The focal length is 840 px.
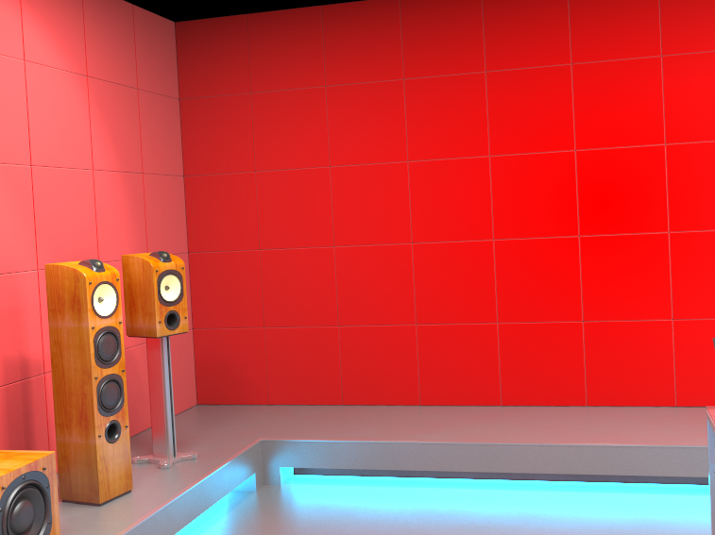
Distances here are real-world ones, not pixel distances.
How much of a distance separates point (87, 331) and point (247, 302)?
1.87 metres

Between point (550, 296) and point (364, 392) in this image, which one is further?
point (364, 392)

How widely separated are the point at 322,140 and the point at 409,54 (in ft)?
2.47

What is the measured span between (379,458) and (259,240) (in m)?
1.69

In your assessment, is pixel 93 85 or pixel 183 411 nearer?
pixel 93 85

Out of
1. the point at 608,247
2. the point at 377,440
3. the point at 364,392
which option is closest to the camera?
the point at 377,440

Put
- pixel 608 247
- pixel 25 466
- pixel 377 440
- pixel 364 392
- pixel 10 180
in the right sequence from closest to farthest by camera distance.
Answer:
pixel 25 466
pixel 10 180
pixel 377 440
pixel 608 247
pixel 364 392

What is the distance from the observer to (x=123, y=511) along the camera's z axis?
358 centimetres

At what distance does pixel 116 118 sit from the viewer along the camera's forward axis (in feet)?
15.7

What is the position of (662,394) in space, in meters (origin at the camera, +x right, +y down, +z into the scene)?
(1.75, 0.73, 4.74)

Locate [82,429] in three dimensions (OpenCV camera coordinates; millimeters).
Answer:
(-1172, 693, 3672)

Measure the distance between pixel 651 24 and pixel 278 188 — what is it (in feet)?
7.98

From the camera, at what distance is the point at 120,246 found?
4.77 meters

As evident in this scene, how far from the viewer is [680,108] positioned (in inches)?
181

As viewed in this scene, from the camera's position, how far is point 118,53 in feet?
15.8

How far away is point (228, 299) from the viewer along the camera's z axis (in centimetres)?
547

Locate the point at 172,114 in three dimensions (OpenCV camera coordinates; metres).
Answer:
(-1.18, -0.98, 5.38)

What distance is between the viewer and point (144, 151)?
5.05 metres

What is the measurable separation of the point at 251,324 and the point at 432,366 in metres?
1.20

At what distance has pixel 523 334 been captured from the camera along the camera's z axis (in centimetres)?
495

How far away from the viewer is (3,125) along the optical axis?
3891 millimetres

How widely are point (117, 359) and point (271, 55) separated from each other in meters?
2.36

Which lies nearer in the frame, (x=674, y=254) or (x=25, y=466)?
(x=25, y=466)
